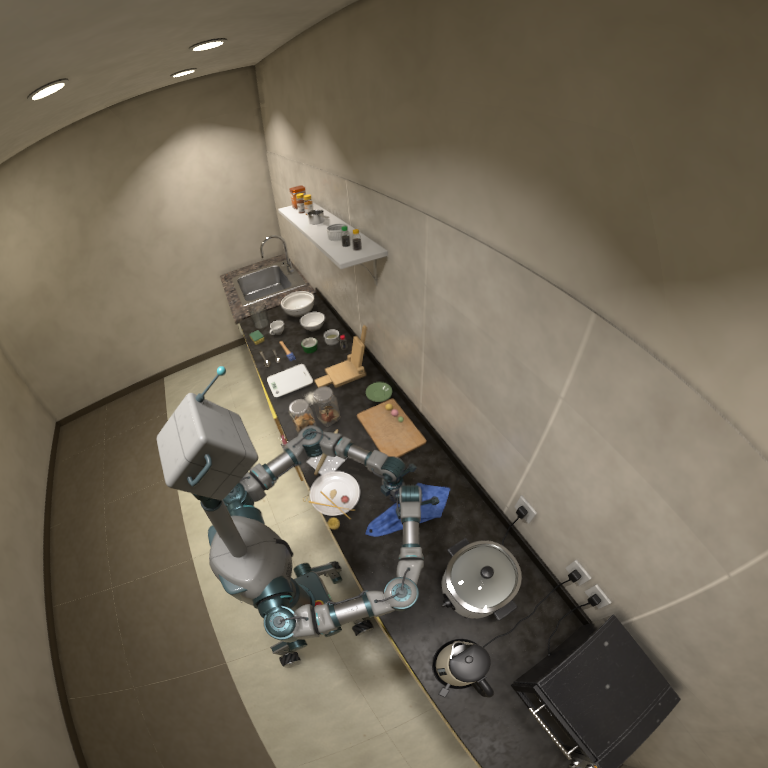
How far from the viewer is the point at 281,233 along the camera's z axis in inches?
114.14

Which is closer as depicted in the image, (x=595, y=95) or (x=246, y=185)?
(x=595, y=95)

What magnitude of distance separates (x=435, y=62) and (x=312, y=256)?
1733 mm

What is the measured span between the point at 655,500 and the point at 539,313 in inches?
19.96

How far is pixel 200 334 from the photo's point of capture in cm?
312.1

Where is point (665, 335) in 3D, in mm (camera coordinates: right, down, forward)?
(498, -86, 506)

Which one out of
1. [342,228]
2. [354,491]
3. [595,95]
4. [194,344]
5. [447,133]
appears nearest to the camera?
[595,95]

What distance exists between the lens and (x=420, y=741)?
119.6 cm

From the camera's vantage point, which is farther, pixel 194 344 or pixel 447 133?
pixel 194 344

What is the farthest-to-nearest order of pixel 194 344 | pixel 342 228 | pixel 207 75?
pixel 194 344
pixel 207 75
pixel 342 228

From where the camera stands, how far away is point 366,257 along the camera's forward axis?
4.251ft

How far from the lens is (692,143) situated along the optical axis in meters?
0.31

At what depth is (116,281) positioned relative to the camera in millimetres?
2371

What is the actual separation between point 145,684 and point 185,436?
214.2 cm

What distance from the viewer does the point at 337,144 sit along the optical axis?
132.8 centimetres

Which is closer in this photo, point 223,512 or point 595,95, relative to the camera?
point 595,95

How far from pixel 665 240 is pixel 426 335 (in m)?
0.94

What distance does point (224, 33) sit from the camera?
0.85m

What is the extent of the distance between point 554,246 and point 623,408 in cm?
36.7

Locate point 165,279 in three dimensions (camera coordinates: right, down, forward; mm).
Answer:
(-1853, -886, 2619)

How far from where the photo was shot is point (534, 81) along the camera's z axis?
0.49 m

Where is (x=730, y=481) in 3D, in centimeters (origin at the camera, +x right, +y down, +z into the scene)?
(62.8, 17.7, 43.0)

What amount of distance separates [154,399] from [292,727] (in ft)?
9.51
